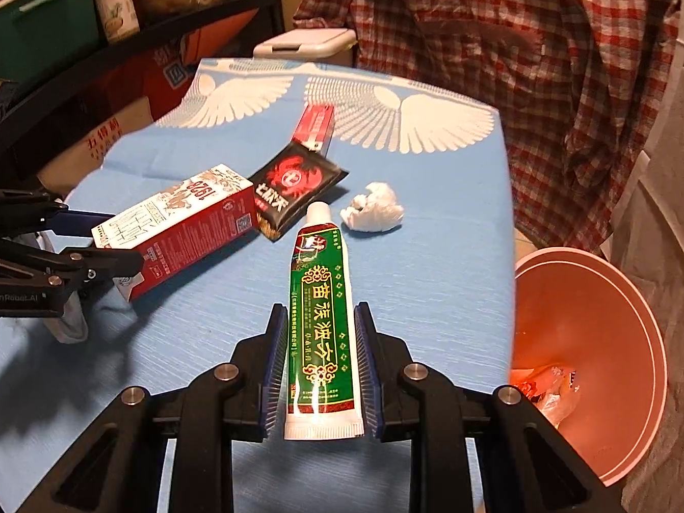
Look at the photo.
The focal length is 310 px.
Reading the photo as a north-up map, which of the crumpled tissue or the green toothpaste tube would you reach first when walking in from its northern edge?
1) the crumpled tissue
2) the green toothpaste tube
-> 1)
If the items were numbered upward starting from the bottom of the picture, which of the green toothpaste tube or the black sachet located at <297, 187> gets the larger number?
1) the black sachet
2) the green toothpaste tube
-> 1)
